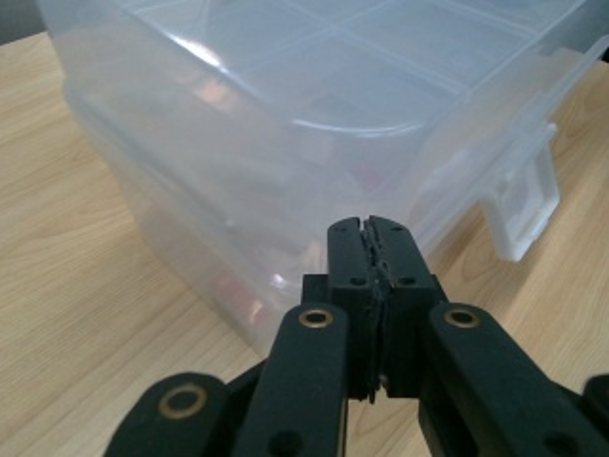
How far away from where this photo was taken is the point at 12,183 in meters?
0.307

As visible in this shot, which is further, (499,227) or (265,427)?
(499,227)

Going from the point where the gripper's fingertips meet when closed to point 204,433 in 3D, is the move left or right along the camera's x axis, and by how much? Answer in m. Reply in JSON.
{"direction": "left", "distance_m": 0.027}

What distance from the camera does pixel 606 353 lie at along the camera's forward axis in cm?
25.3

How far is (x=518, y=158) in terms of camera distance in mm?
214

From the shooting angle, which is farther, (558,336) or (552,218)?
(552,218)

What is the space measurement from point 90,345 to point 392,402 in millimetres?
175

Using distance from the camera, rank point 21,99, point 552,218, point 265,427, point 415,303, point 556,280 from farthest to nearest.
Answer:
point 21,99 → point 552,218 → point 556,280 → point 415,303 → point 265,427

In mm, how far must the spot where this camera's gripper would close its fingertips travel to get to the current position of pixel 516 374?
59

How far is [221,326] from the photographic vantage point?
9.86 inches

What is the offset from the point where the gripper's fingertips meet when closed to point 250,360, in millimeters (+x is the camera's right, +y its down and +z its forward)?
(-45, 68, 125)

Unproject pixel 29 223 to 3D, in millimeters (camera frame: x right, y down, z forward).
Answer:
(-187, -3, 288)

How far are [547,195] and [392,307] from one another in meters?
0.224

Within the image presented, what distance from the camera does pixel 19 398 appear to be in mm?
221

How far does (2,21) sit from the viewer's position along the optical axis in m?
1.416

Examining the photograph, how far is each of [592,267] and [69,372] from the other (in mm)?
351

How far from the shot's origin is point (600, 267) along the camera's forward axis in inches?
11.58

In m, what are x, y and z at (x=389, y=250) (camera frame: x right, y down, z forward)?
(0.019, 0.005, 0.092)

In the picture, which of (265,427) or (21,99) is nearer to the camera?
(265,427)

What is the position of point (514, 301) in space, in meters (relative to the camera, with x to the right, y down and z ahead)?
(0.142, 0.049, 0.272)

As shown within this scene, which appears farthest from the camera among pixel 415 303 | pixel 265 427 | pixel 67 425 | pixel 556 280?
pixel 556 280

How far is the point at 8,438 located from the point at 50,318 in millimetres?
64

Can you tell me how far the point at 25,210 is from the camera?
294 millimetres

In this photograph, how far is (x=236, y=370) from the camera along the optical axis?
0.769ft

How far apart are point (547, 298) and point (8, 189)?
1.272ft

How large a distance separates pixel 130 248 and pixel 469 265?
234 millimetres

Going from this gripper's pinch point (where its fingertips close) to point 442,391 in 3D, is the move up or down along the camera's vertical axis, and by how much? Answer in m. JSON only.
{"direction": "down", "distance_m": 0.021}
